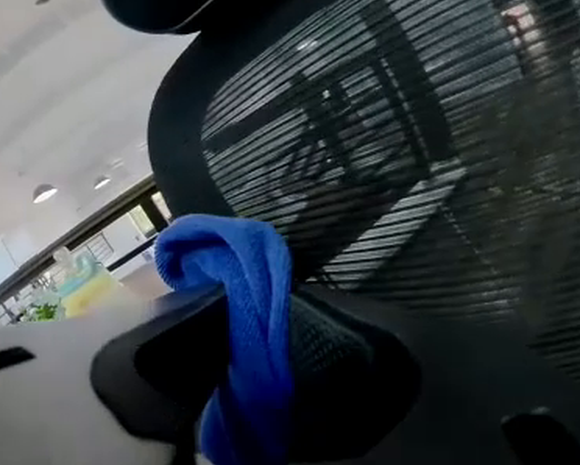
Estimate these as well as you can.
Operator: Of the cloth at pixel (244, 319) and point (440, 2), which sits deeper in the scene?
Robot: The cloth at pixel (244, 319), it's more distant.
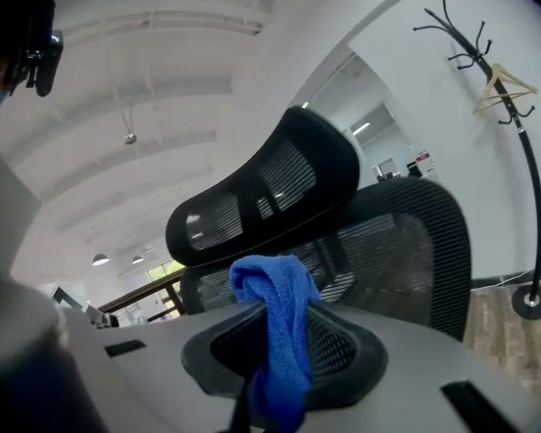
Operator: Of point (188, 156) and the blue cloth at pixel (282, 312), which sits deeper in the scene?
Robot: Point (188, 156), it's more distant.
